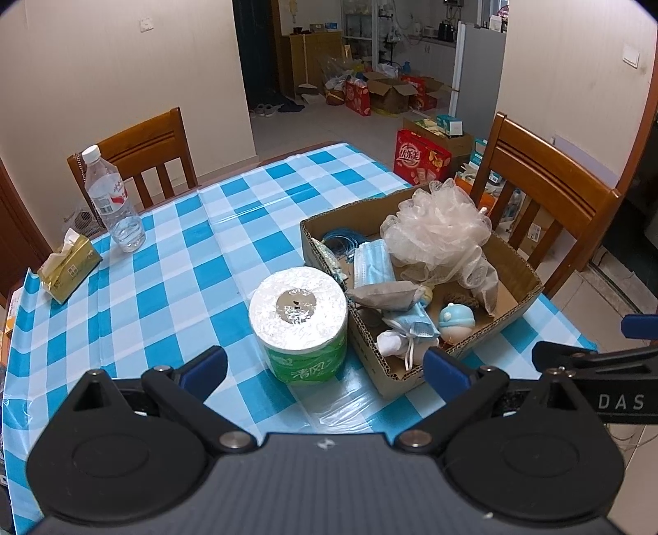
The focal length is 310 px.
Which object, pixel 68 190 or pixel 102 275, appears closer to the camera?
pixel 102 275

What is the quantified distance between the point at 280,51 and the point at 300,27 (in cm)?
43.0

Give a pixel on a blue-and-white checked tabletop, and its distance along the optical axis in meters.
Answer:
[173, 264], 0.486 meters

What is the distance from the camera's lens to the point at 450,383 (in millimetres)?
107

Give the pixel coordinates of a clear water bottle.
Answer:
(111, 201)

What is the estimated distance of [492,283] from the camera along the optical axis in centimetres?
35.2

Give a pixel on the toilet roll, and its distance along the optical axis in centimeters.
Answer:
[297, 319], 29.0 centimeters

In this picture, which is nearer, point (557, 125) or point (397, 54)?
point (557, 125)

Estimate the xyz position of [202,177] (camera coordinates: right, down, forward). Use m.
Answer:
(-0.908, -0.733, 2.061)

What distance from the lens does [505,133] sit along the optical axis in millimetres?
622

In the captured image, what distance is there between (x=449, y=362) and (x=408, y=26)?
197.90 inches

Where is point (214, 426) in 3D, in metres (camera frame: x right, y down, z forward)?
(-0.027, 0.036, 0.064)

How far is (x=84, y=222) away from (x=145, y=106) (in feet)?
2.78

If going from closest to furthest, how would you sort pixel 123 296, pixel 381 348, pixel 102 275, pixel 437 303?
pixel 381 348 < pixel 437 303 < pixel 123 296 < pixel 102 275

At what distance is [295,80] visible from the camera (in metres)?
3.18

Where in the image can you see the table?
[205, 230]

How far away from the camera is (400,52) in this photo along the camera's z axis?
3543 mm

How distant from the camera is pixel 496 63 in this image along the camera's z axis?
1433 millimetres

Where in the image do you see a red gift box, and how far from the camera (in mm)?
(419, 159), 1766 mm

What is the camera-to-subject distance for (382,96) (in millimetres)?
2750

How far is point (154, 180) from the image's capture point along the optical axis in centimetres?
180.0

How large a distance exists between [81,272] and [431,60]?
4.79 metres

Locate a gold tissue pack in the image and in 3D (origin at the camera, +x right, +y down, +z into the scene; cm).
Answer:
(70, 264), at (-48.6, -2.4, 43.2)
